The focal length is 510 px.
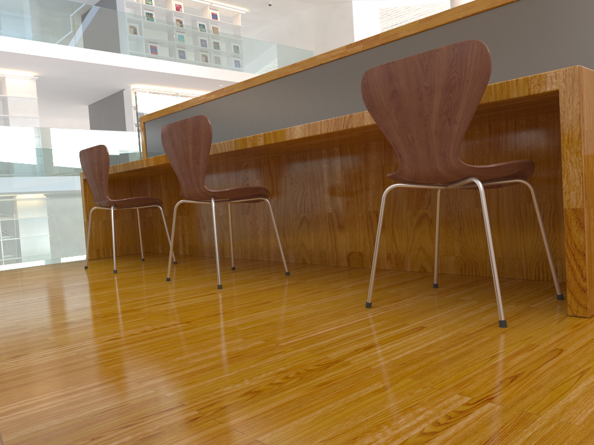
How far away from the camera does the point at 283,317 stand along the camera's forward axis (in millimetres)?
1453

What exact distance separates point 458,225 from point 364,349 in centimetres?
102

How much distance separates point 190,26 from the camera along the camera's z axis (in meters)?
9.77

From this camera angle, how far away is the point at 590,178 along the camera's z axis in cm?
125

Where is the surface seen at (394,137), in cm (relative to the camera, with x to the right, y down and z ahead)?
(27, -24, 143)

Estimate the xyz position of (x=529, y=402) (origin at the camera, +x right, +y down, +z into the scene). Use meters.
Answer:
(0.35, 0.28, 0.78)

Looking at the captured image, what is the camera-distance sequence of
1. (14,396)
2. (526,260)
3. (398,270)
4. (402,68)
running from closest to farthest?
(14,396) → (402,68) → (526,260) → (398,270)

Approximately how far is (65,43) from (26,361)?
8308 millimetres

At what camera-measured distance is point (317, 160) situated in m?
2.50

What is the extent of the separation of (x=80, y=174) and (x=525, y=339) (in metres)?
3.19

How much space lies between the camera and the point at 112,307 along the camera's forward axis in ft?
5.77

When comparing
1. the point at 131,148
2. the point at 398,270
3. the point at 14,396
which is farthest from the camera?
the point at 131,148

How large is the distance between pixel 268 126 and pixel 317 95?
15.5 inches

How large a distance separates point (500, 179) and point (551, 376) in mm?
766

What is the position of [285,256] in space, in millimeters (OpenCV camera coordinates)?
(-60, 183, 2722)

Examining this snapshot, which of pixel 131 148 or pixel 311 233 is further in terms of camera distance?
pixel 131 148

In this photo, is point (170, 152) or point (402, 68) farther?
point (170, 152)

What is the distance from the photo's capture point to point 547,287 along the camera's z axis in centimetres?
164

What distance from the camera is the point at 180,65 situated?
9.49m

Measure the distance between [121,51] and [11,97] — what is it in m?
1.98

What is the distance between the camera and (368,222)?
7.53 ft

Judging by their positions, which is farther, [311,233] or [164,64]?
[164,64]

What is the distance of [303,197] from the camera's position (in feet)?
8.50
